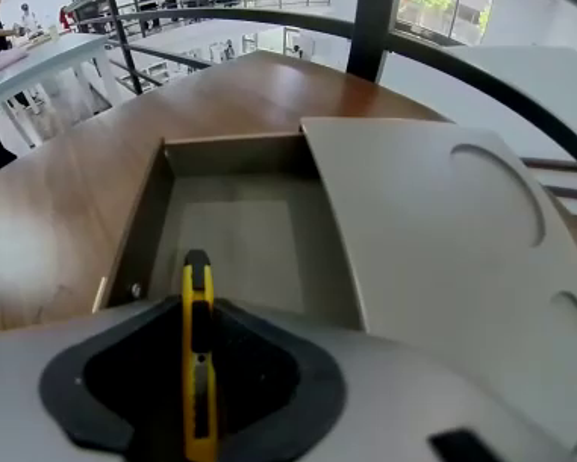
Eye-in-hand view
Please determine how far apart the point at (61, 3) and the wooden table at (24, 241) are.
roughly 563 centimetres

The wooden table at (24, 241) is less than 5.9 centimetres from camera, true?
no

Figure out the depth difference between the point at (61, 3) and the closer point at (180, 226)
roughly 133 centimetres

